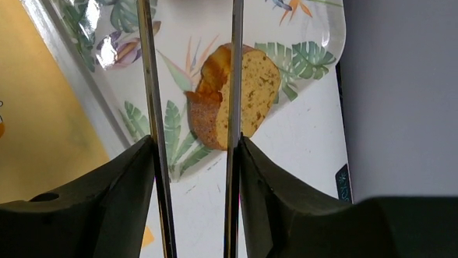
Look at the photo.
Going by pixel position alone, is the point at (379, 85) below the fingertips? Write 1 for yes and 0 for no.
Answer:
0
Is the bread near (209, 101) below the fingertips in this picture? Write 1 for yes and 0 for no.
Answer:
0
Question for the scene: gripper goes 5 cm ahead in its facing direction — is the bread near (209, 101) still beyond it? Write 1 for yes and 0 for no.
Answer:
1
